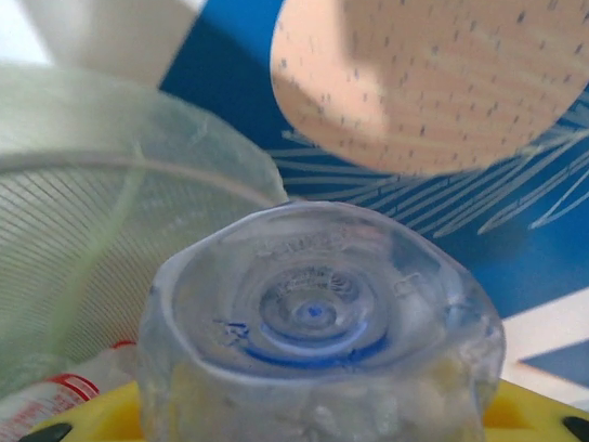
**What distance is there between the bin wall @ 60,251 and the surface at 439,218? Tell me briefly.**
Roughly 9.8 in.

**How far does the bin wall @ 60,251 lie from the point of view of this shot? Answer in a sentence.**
It's about 7.5 in away.

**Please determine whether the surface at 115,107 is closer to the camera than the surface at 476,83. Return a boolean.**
true

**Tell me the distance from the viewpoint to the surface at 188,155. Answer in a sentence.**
It's 7.0 in away.

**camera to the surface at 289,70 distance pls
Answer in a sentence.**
That's 8.8 in.

